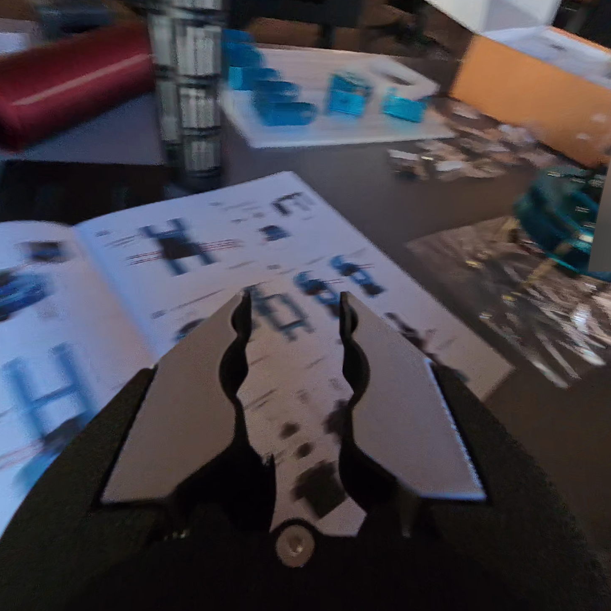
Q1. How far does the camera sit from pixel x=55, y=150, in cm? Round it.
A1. Close to 32cm.

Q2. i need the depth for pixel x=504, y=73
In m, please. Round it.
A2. Its depth is about 0.55m.

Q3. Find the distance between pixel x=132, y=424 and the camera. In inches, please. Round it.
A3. 3in from the camera.

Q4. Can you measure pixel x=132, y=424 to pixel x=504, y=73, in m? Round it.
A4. ~0.70m

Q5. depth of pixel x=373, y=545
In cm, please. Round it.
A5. Roughly 5cm.

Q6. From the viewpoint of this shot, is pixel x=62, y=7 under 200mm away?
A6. No.

